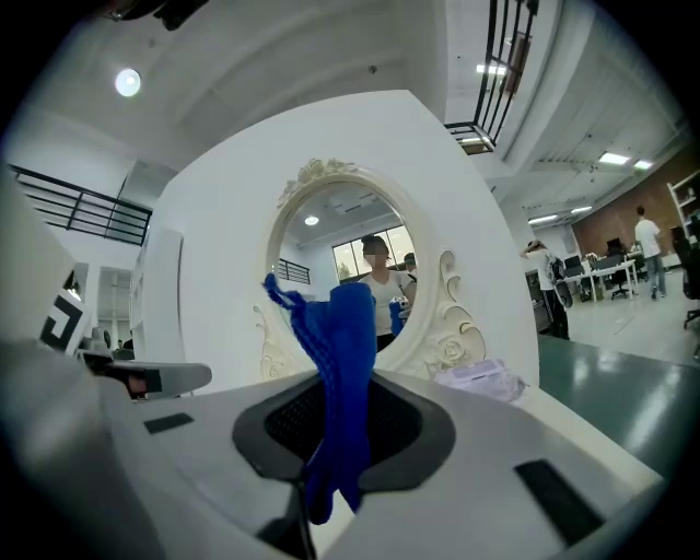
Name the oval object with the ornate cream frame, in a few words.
a mirror
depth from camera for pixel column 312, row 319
96 mm.
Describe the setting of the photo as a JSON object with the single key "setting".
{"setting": "large open office or workspace"}
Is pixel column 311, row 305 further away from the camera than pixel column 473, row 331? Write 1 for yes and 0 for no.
0
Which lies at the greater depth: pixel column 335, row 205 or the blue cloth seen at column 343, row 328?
Pixel column 335, row 205.
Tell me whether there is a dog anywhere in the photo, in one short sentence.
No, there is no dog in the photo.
